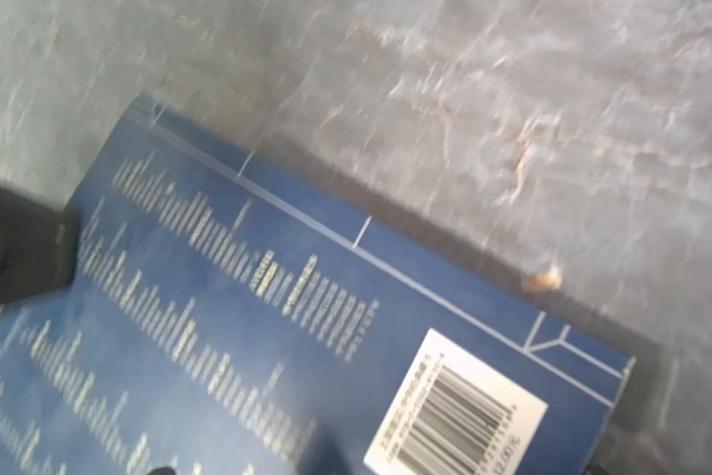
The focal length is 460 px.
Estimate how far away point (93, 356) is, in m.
0.152
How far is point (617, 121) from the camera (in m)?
0.109
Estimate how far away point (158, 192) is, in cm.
15.8
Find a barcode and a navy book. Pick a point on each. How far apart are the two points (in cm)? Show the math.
Barcode: at (460, 418), depth: about 10.2 cm
Navy book: at (372, 413), depth: about 11.0 cm
Offset in the image plane: about 1.9 cm
Depth offset = 11.0 - 10.2 = 0.8 cm
Straight-line distance = sqrt(offset in the image plane^2 + depth offset^2) = sqrt(1.9^2 + 0.8^2) = 2.1 cm
